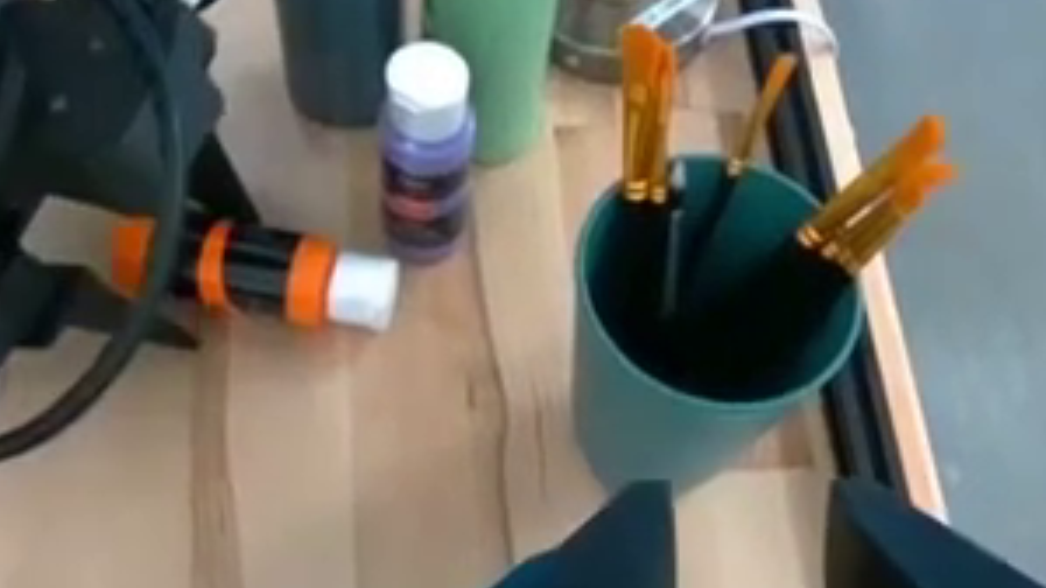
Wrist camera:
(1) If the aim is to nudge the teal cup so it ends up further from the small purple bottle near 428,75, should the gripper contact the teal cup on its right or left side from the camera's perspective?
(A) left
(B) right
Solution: (A) left
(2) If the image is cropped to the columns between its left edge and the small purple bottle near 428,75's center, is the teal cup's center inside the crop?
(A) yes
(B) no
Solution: (B) no
